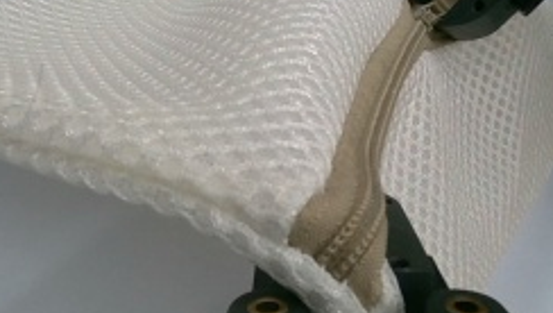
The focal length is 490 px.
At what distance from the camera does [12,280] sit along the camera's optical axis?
109mm

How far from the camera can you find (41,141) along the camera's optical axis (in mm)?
85

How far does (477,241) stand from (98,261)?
112 mm

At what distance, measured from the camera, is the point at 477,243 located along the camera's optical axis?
0.498 feet

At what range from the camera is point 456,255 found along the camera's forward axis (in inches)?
5.46

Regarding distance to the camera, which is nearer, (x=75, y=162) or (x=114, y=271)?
(x=75, y=162)

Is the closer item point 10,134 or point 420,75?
point 10,134

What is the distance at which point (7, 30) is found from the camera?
0.13 metres

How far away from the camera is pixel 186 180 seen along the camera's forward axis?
0.08 metres

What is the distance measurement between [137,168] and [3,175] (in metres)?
0.06

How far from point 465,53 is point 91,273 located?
13.6 cm

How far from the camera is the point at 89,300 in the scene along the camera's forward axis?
0.367 feet

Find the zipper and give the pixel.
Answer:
[375, 178]

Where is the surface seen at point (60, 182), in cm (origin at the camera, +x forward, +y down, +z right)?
(12.8, 0.7, -5.6)

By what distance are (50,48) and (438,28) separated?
106 mm

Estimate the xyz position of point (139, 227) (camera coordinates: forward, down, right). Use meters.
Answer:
(0.127, 0.019, -0.035)

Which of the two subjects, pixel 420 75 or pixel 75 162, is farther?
pixel 420 75

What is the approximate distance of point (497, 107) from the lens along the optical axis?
0.582 feet
